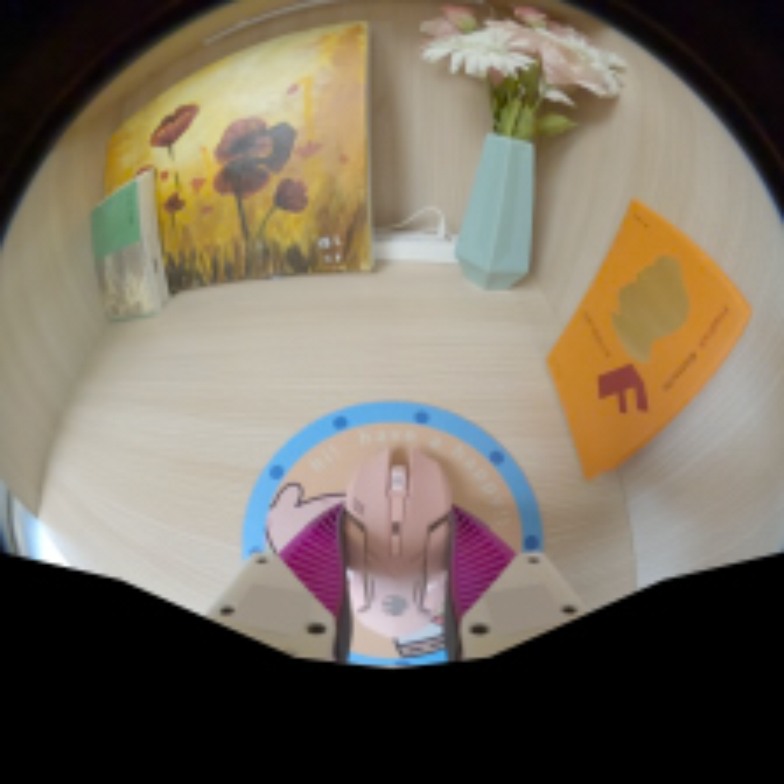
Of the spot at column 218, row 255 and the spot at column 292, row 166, the spot at column 218, row 255 is lower.
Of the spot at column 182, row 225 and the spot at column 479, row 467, the spot at column 479, row 467 is lower.
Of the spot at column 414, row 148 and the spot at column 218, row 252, the spot at column 414, row 148 is higher.
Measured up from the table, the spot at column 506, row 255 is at 61mm.
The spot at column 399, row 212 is 56mm above the table.
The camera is 208mm above the table.
